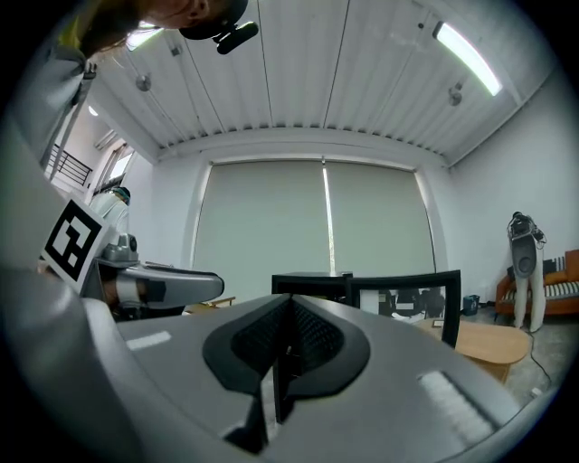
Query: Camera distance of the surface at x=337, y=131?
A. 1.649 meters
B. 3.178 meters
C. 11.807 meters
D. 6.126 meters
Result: A. 1.649 meters
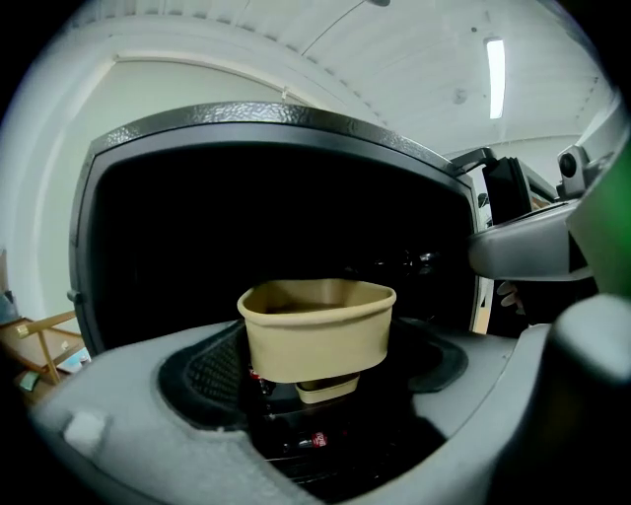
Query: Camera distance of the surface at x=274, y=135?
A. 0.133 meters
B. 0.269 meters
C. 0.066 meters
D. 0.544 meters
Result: C. 0.066 meters
